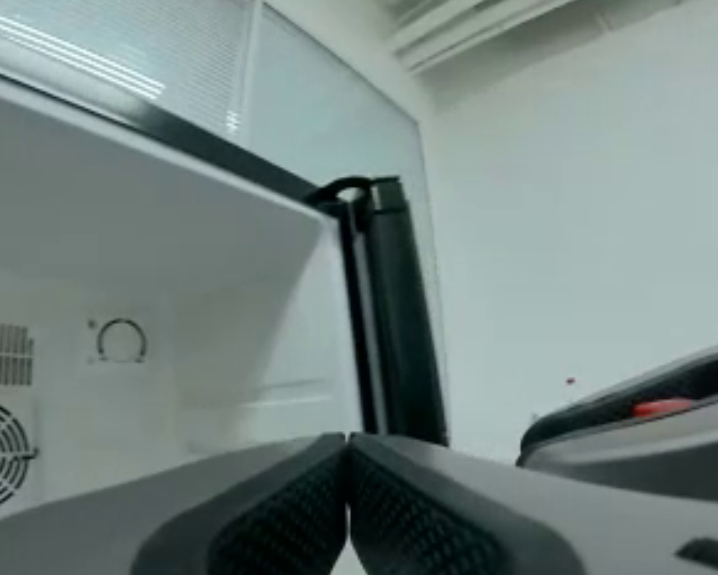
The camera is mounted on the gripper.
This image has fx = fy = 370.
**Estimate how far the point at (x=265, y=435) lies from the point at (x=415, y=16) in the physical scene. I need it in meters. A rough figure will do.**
2.44 meters

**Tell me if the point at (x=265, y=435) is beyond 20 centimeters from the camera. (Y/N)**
Y

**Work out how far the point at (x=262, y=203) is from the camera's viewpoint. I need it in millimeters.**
208 millimeters

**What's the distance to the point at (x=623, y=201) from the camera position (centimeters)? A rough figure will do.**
146 centimeters

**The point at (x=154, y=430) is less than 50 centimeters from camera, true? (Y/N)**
Y

